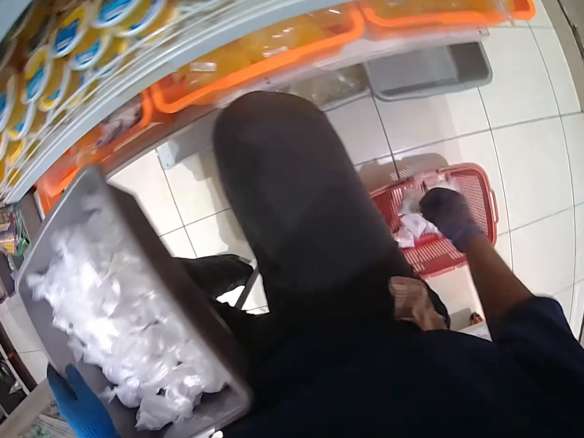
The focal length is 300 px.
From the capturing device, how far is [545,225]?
2.833 ft

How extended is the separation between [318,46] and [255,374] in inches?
19.36

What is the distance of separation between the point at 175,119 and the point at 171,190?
0.583 metres

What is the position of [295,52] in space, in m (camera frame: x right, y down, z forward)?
(0.001, -0.220, 0.344)

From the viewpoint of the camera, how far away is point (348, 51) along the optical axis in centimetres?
44.8

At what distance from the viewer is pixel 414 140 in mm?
890

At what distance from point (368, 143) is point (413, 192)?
32.8cm

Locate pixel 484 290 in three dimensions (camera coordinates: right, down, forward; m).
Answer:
(0.340, 0.122, 0.429)

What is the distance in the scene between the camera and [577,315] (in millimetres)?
872

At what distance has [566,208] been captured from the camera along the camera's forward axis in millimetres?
825

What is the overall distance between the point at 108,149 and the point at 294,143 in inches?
12.36

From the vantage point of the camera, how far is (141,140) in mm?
483

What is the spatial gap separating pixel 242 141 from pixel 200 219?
2.354 ft

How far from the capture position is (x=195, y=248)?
1063 mm

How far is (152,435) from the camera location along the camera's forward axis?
35.7cm

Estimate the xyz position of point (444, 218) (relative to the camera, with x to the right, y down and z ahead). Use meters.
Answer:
(0.303, -0.005, 0.533)

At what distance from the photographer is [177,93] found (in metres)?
0.410
